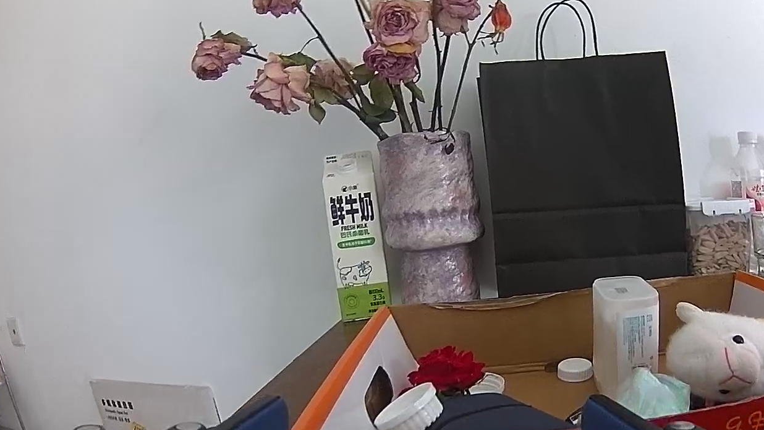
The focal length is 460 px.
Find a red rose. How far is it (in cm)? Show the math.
Position in the image: (447, 369)
Opposite edges: (417, 361), (481, 381)
Span in the image = √((481 − 417)² + (381 − 361)²) = 67 px
True span ≈ 4.6 cm
Distance from the camera = focal length × true span ÷ span in the image = 460 × 4.6 ÷ 67 = 31.6 cm
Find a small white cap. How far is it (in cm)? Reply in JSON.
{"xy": [574, 367], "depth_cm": 37.0}
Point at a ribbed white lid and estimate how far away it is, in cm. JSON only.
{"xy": [409, 414], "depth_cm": 25.1}
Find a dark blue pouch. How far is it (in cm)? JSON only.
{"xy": [496, 419], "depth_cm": 23.6}
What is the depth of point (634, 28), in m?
0.589
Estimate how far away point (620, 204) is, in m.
0.548
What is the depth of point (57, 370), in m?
0.934
